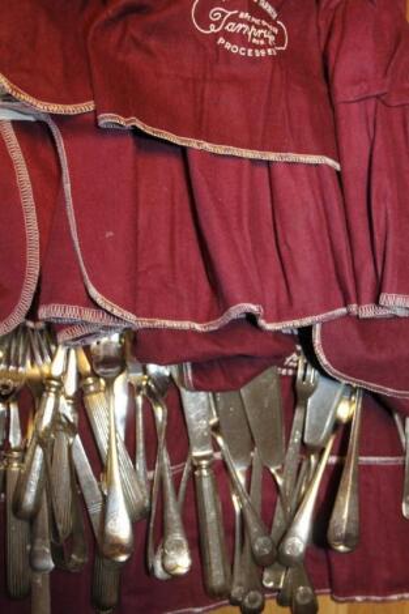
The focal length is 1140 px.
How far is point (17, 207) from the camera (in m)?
0.704
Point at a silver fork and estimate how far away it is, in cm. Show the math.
Position in the image: (292, 467)
Edges: (271, 587), (305, 357)
Size in the image = sqrt((305 - 271)**2 + (587 - 357)**2) = 232 px
Actual size ~ 17.4 cm
Distance = focal length * actual size / size in the image = 1140 * 17.4 / 232 = 85.5 cm
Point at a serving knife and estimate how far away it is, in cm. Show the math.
Position in the image: (207, 493)
Edges: (194, 393), (220, 595)
Size in the image = sqrt((220 - 194)**2 + (595 - 393)**2) = 204 px
Actual size ~ 14.8 cm
Distance = focal length * actual size / size in the image = 1140 * 14.8 / 204 = 82.7 cm
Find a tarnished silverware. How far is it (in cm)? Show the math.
Position in the image: (113, 474)
Edges: (110, 339), (118, 561)
Size in the image = sqrt((118 - 110)**2 + (561 - 339)**2) = 222 px
Actual size ~ 15.2 cm
Distance = focal length * actual size / size in the image = 1140 * 15.2 / 222 = 78.1 cm
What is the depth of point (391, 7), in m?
0.749
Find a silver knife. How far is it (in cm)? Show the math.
Position in the image: (242, 467)
Edges: (234, 391), (239, 602)
Size in the image = sqrt((239 - 234)**2 + (602 - 391)**2) = 211 px
Actual size ~ 15.7 cm
Distance = focal length * actual size / size in the image = 1140 * 15.7 / 211 = 84.8 cm
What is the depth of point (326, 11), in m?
0.758
